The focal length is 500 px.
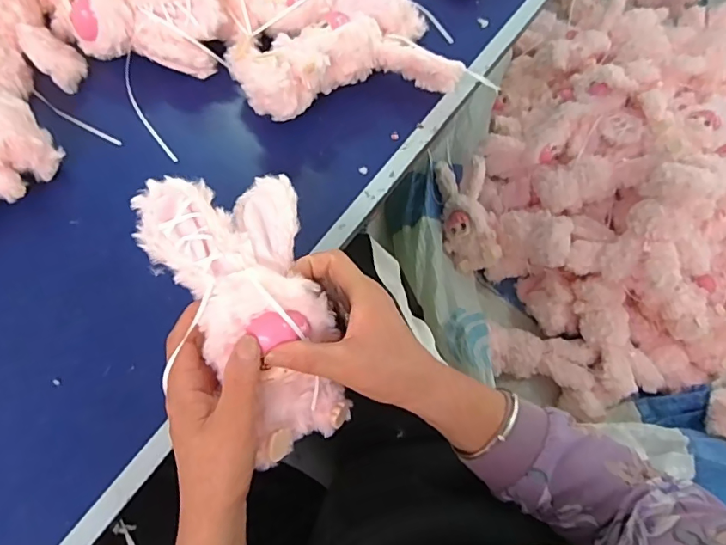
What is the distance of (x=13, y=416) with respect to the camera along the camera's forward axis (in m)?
0.390

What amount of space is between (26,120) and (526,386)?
0.871 m

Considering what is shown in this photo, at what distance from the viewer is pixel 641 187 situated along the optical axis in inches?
37.09

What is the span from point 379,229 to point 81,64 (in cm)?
66.3

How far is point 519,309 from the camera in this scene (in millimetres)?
1032

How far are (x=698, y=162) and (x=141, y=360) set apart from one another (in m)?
0.934

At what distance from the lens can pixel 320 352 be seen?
340mm

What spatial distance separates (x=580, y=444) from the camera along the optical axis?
39.1cm

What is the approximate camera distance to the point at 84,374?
0.412 meters

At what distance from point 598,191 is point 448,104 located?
0.569 metres

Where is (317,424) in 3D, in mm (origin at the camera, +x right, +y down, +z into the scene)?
(-37, 120, 391)

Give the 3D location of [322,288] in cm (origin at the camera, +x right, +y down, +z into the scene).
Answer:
(-3.0, 1.2, 36.3)

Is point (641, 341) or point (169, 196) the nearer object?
point (169, 196)

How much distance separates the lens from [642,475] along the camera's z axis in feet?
1.305

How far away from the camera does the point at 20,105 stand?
17.25 inches

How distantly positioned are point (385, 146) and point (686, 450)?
710 millimetres

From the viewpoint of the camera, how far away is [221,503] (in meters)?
0.316

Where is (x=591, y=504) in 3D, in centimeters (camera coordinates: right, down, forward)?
(17.0, 17.4, 38.6)

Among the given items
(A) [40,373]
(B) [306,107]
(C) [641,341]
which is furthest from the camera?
(C) [641,341]

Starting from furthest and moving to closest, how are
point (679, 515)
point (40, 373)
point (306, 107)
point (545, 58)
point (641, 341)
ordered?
point (545, 58) > point (641, 341) > point (306, 107) > point (40, 373) > point (679, 515)

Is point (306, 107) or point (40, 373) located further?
point (306, 107)

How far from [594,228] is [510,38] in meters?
0.509

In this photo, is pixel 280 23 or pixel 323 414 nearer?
pixel 323 414
